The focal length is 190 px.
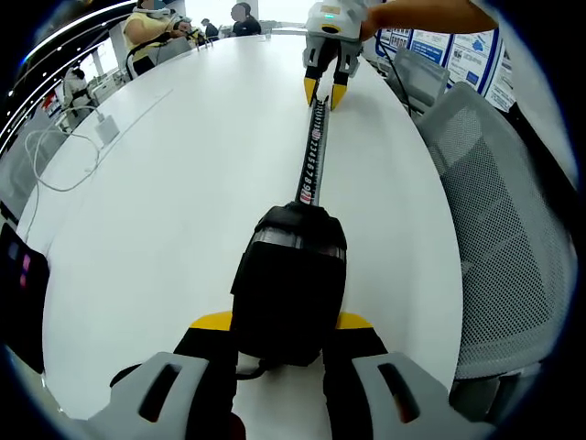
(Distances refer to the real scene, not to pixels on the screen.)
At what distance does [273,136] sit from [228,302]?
8.08 inches

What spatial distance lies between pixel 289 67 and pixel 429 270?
0.58m

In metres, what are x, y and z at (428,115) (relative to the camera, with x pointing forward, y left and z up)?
(0.259, -0.275, 0.206)

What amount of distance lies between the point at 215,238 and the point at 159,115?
1.067ft

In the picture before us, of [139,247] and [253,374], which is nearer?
[253,374]

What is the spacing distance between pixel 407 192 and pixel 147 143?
392 millimetres

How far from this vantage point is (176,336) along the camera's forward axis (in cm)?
12.0

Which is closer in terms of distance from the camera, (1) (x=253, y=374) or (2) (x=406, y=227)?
(1) (x=253, y=374)

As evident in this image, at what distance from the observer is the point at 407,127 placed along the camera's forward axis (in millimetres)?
284

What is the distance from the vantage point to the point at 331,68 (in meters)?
0.44

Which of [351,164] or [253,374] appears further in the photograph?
[351,164]

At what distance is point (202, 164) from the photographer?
0.21 meters

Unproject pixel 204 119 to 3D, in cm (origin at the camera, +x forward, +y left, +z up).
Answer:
(26.4, 13.5, 16.7)

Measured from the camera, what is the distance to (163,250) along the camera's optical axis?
0.514 feet

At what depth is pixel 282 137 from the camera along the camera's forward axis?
237mm

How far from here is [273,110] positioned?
10.87 inches

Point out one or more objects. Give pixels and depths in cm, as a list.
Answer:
- blade (313,151): 21.3 cm
- case (288,280): 6.5 cm

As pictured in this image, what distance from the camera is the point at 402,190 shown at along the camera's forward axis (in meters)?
0.20
